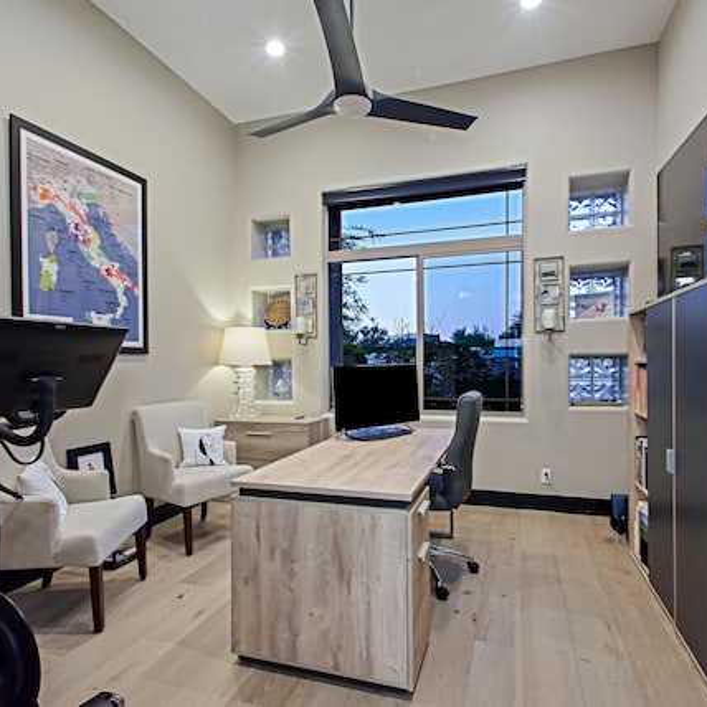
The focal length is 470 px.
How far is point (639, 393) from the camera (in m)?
3.035
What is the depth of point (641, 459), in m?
2.971
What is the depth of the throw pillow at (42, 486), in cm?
241.2
